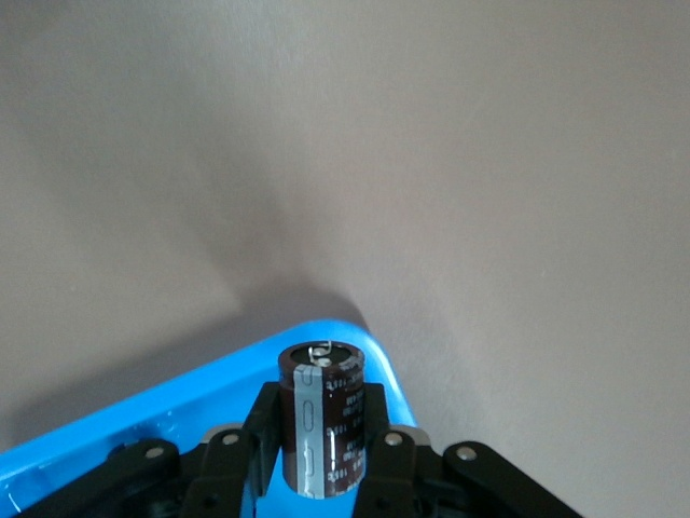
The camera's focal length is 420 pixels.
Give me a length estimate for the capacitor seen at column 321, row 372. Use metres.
It's 0.051 metres long.

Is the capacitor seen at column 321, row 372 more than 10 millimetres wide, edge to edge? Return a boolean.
True

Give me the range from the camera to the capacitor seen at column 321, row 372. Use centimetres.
It's 13.0 centimetres away.

